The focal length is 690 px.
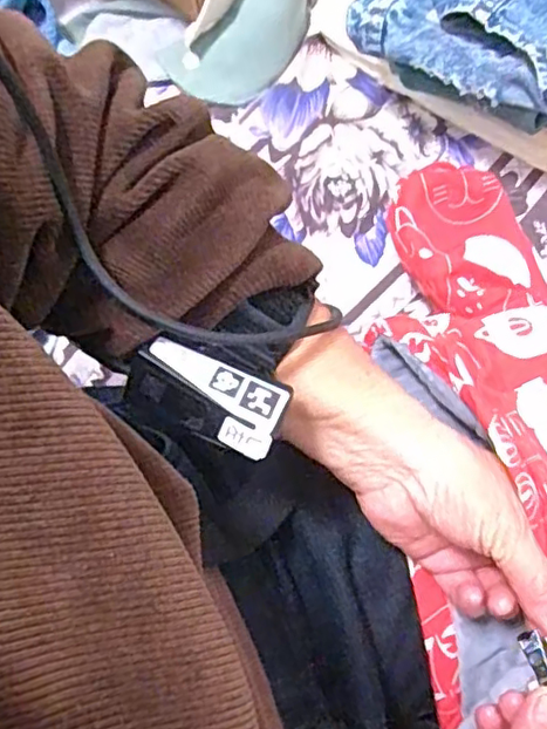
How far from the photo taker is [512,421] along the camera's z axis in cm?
35.5

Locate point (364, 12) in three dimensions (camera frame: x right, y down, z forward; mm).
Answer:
(70, -263, 528)

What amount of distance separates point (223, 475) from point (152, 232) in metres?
0.14

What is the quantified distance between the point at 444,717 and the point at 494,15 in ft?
1.52

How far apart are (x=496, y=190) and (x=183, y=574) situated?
1.319ft

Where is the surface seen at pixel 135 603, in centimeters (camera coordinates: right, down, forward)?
(-3.9, 6.8, 20.0)

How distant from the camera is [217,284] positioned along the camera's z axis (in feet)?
0.99

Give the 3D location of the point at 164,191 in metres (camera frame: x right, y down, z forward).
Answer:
(-0.043, -0.070, 0.297)

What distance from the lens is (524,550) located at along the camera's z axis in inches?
12.36

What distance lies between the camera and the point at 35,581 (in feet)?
0.62

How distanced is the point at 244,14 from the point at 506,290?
0.34m

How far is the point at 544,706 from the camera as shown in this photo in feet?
1.00

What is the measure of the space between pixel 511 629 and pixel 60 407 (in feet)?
0.99

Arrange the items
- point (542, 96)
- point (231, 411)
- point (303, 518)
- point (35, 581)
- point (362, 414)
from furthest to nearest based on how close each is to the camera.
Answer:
point (542, 96), point (303, 518), point (362, 414), point (231, 411), point (35, 581)

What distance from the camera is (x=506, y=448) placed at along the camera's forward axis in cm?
33.9

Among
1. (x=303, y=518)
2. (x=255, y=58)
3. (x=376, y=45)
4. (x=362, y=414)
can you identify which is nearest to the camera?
(x=362, y=414)

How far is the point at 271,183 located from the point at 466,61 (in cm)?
25.4

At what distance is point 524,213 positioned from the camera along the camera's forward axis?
542 millimetres

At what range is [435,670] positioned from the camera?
0.39 m

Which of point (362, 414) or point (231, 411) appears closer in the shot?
point (231, 411)

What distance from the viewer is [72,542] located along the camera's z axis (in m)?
0.20

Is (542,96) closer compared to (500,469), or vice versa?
(500,469)

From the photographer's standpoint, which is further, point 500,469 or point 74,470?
point 500,469
